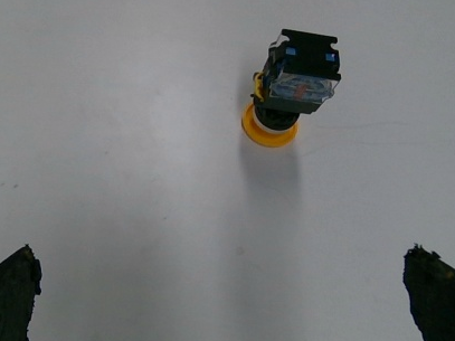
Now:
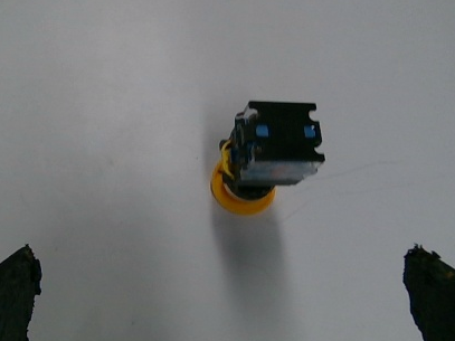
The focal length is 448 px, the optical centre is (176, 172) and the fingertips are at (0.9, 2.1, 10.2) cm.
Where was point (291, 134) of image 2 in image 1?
[315, 57]
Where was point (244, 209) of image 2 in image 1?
[269, 141]
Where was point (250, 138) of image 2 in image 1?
[281, 56]
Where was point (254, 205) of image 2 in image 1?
[278, 138]
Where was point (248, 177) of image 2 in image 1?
[275, 94]
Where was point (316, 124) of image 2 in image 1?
[336, 53]
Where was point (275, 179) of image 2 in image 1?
[298, 100]
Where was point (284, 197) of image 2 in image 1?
[305, 137]
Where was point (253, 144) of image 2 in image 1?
[282, 63]
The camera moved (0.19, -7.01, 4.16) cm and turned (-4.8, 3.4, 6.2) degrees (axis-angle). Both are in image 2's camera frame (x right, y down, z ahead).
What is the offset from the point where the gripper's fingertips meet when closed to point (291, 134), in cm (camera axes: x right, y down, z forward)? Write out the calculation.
In image 1: (315, 57)
Lens distortion: small
Without the rotation = (315, 57) rotated by (4.8, -3.4, -6.2) degrees = (274, 5)
Disparity in y = 5 - 134 = -129 px
Pixels from centre = 5 - 172 = -167 px
Depth = (focal length * move down - pixels from centre * move ahead) / disparity = (448 * (-7.01) - (-167) * 4.16) / (-129) = (-3140.48 - (-694.72)) / (-129) = -2445.76 / (-129) = 19.0 cm
Right of the camera = (x - centre x) * depth / focal length = (291 - 176) * 19.0 / 448 = 4.9 cm
Down from the camera = (y - centre y) * depth / focal length = (134 - 172) * 19.0 / 448 = -1.6 cm
From the fingertips = (right, down, depth) - fingertips = (4.9, -1.6, 19.0) - (0.9, 2.1, 10.2) = (4.0, -3.7, 8.8) cm
If I closed now, would that point be between the fingertips? no
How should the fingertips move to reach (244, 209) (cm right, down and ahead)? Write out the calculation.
In image 1: (269, 141)
Lens distortion: small
Without the rotation = (269, 141) rotated by (4.8, -3.4, -6.2) degrees = (237, 95)
Disparity in y = 95 - 209 = -114 px
Pixels from centre = 95 - 172 = -77 px
Depth = (focal length * move down - pixels from centre * move ahead) / disparity = (448 * (-7.01) - (-77) * 4.16) / (-114) = (-3140.48 - (-320.32)) / (-114) = -2820.16 / (-114) = 24.7 cm
Right of the camera = (x - centre x) * depth / focal length = (244 - 176) * 24.7 / 448 = 3.7 cm
Down from the camera = (y - centre y) * depth / focal length = (209 - 172) * 24.7 / 448 = 2.0 cm
From the fingertips = (right, down, depth) - fingertips = (3.7, 2.0, 24.7) - (0.9, 2.1, 10.2) = (2.8, -0.1, 14.5) cm
If I closed now, would that point be between the fingertips? no
